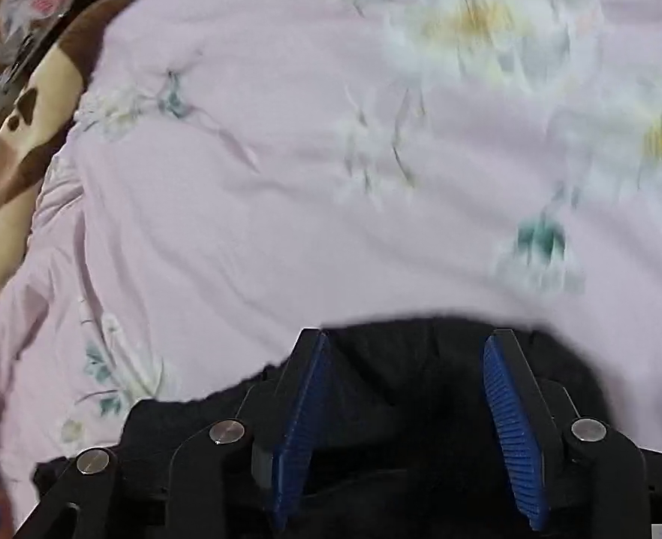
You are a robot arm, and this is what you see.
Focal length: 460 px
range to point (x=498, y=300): 28.4cm.
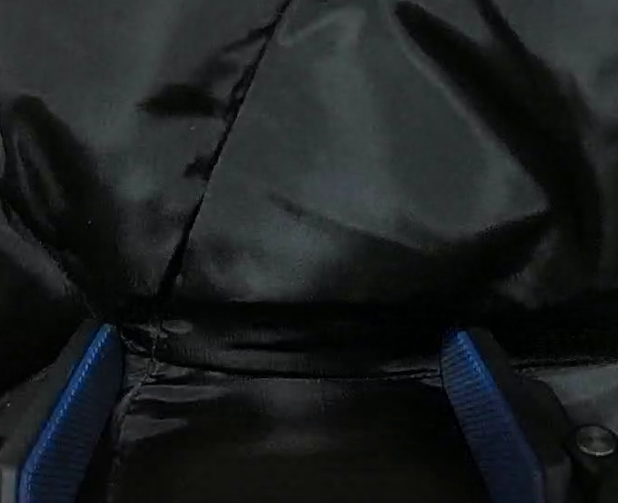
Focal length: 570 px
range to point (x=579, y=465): 7.3cm.
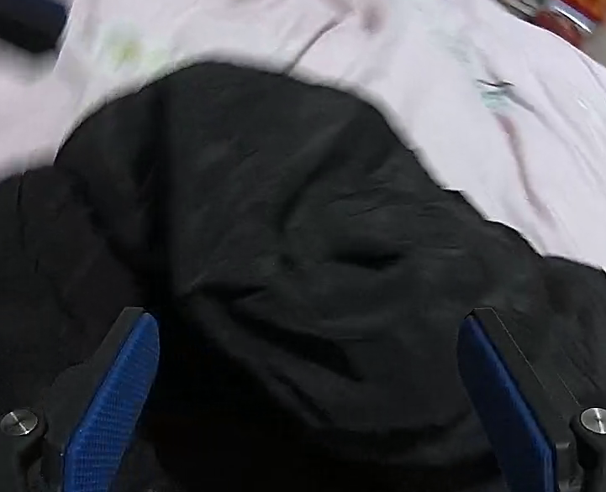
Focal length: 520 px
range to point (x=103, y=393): 8.8cm.
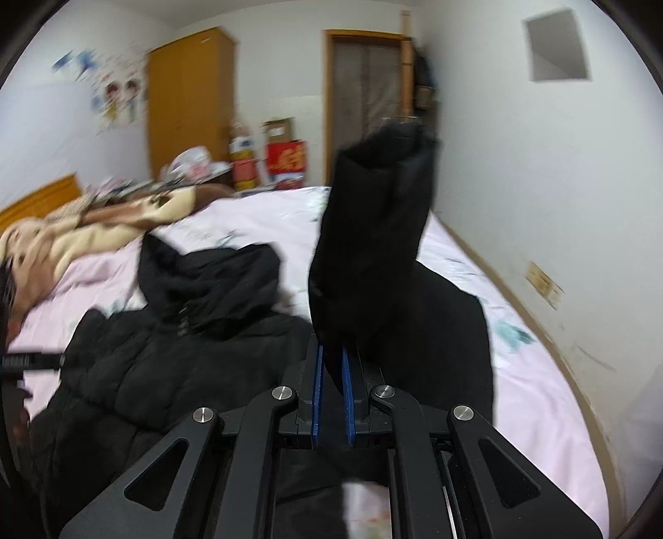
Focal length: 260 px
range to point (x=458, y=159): 151.1cm.
